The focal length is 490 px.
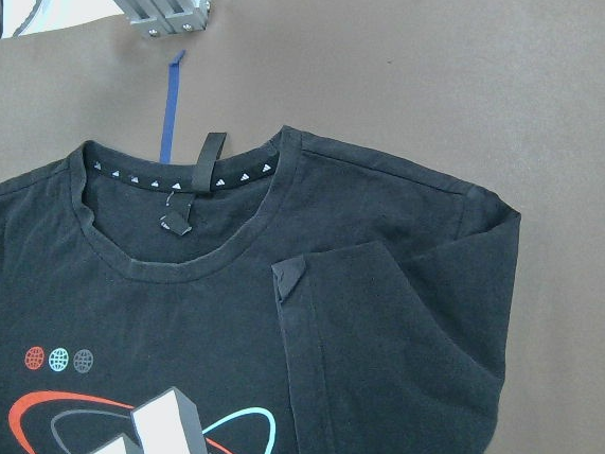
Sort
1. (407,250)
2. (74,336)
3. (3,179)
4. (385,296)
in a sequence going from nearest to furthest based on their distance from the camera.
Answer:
1. (385,296)
2. (407,250)
3. (74,336)
4. (3,179)

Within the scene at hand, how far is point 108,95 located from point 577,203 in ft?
1.278

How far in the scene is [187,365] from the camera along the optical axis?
356mm

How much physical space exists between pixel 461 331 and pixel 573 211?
11.0cm

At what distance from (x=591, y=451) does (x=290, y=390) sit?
0.595 ft

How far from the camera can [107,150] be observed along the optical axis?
0.420 m

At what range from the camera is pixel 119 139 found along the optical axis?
1.405 feet

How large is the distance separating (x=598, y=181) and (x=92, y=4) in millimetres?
609

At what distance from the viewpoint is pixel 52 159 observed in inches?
17.38

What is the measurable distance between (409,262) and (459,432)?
108mm

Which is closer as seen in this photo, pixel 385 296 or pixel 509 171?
pixel 385 296

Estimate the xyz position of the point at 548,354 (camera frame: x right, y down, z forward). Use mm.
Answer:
(151, 78, 299)

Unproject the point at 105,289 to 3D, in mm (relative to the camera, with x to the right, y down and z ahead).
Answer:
(-156, 49, 387)

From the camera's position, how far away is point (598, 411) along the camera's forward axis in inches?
11.18

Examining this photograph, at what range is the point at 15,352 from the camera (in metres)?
0.391

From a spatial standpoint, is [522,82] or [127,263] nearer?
[522,82]

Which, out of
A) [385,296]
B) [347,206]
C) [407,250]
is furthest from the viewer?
[347,206]

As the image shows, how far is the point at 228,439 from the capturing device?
33.4 centimetres

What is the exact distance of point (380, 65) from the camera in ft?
1.260

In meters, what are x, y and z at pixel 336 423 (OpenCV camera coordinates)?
(0.022, 0.126, 0.312)

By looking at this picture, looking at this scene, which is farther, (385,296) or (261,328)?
(261,328)

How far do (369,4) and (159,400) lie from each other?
34.8 cm

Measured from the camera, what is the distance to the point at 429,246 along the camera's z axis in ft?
1.082
